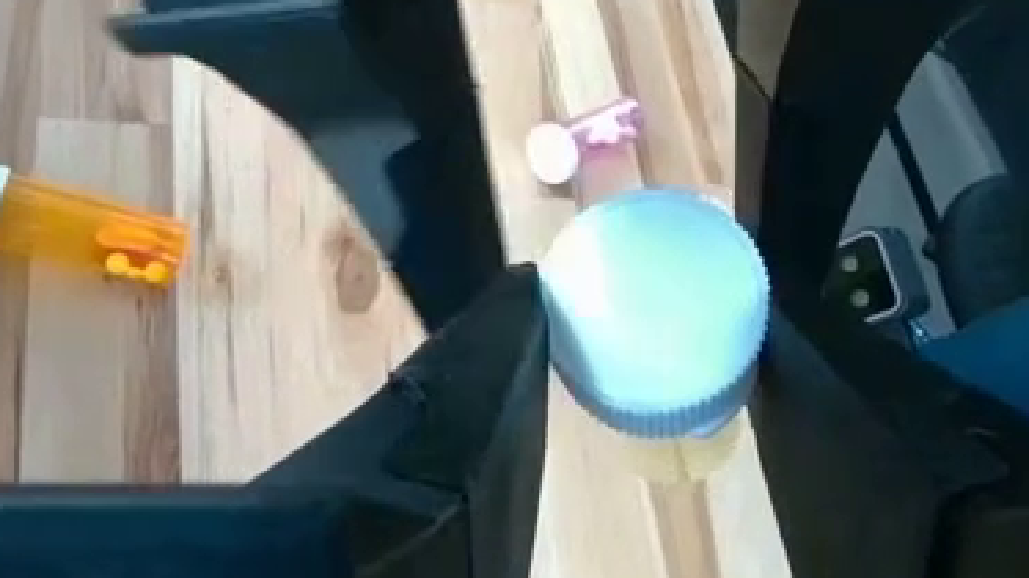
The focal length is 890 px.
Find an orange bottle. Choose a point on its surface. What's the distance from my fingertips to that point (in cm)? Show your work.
Where the fingertips would meet: at (663, 314), depth ≈ 11.0 cm
Orange bottle: at (75, 227), depth ≈ 28.5 cm
Ahead = object depth − fingertip depth = 28.5 − 11.0 = 17.5 cm
Right of the fingertips ≈ -17.3 cm
Down from the fingertips ≈ 0.3 cm
Distance = √(ahead² + right² + down²) = √(17.5² + (-17.3)² + 0.3²) = 24.6 cm
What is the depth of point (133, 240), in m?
0.293
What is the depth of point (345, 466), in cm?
6.1
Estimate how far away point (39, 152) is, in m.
0.300
